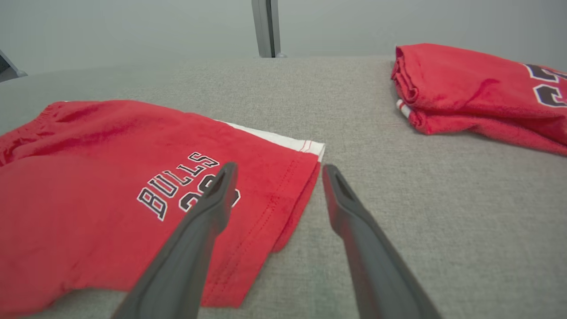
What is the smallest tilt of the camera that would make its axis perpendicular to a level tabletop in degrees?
39°

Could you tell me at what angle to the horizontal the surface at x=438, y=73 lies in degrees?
4°

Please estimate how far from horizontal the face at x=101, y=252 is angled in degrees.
18°

